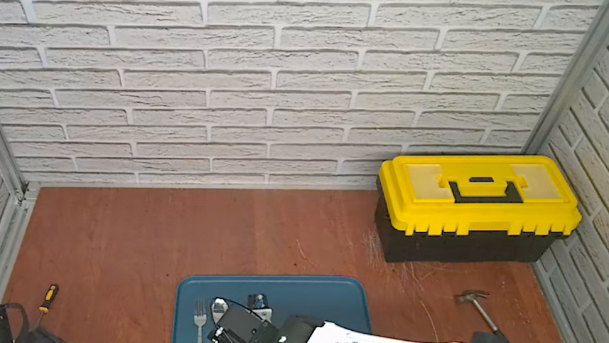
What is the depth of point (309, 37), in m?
0.98
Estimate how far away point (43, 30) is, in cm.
96.2
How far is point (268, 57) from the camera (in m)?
1.01
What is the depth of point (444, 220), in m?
0.97
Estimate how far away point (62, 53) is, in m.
1.00
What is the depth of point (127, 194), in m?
1.23
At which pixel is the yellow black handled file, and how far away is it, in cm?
(52, 289), 103.5 cm
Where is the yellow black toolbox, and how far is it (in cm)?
(427, 208), 97.6 cm
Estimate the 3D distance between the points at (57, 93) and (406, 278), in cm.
82.4
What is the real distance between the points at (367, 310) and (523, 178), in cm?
40.3
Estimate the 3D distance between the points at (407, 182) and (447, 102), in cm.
22.2
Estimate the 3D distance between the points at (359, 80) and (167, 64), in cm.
39.0
